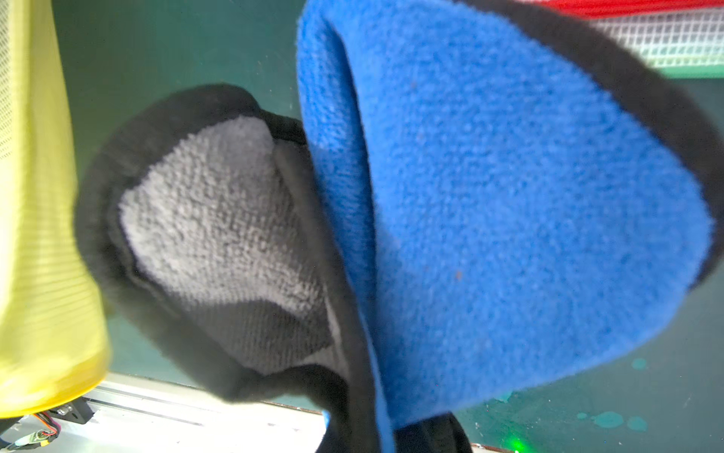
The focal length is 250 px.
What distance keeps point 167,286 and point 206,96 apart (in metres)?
0.043

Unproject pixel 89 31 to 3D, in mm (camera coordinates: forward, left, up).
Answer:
(145, 157, 103)

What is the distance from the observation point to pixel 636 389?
173 mm

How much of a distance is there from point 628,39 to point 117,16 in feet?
0.812

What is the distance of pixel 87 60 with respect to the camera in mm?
152

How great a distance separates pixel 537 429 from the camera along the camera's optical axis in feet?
0.666

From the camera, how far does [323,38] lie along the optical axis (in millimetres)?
64

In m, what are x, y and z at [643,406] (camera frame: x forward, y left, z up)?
(0.177, -0.196, -0.119)

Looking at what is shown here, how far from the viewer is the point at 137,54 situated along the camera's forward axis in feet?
0.477

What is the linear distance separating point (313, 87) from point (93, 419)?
0.521m

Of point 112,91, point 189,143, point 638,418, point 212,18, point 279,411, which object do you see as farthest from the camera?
point 279,411

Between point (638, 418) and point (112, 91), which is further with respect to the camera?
point (638, 418)

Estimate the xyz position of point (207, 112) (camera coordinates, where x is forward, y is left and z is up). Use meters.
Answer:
(0.060, 0.037, 0.025)

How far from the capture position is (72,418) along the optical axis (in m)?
0.325

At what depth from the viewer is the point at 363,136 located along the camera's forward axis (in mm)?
68

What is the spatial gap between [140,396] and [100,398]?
0.071m

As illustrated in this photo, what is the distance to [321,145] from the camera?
0.221 ft

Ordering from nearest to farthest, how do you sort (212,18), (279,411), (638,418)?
(212,18) → (638,418) → (279,411)

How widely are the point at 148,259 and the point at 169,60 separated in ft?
0.470

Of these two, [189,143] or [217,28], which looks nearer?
[189,143]

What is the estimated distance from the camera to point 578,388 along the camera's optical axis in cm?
18.1

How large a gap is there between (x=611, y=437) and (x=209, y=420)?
1.251 ft

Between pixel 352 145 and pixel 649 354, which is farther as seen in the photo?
pixel 649 354
